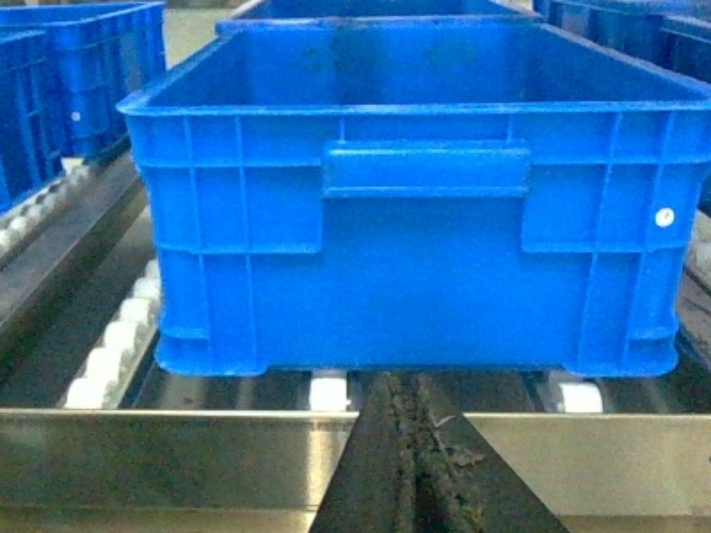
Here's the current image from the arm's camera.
[INFO] point [214, 365]-the blue crate located at [427, 190] closer to camera: The blue crate located at [427, 190]
[INFO] range offset point [22, 73] behind point [212, 84]: 17cm
[INFO] deeper object, point [45, 71] vs point [583, 224]: Point [45, 71]
[INFO] closer to camera (point [484, 68] vs point [425, 402]): Point [425, 402]
[INFO] spatial distance the blue crate located at [427, 190] to point [425, 402]: 28cm
